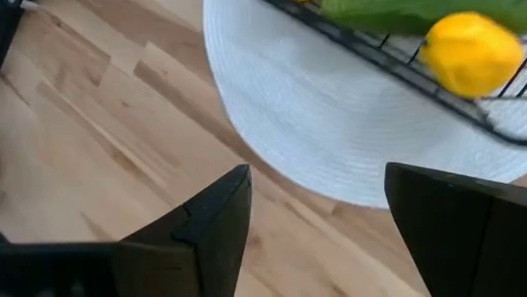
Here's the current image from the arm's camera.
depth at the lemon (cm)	19.5
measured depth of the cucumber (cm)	23.1
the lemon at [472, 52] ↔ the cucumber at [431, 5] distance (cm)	5.6
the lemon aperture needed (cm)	5.9
